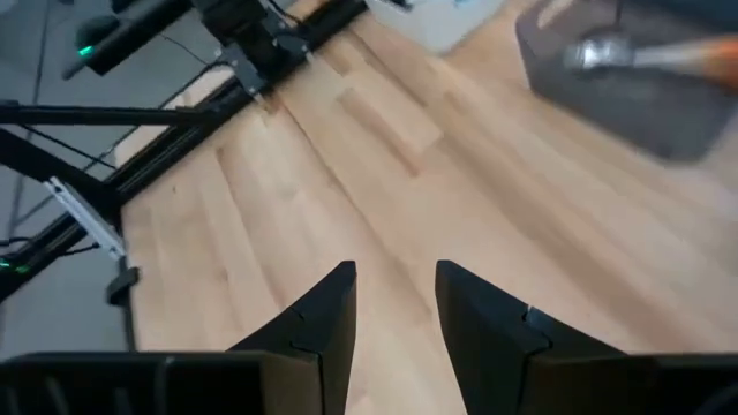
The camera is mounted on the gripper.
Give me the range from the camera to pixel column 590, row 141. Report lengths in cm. 36.1
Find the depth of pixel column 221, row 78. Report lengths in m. 0.689
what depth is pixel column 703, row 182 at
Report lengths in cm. 30.7
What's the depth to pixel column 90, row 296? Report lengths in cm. 55.6
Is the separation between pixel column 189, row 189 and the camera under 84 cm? Yes
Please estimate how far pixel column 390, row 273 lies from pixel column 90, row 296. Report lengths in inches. 18.8
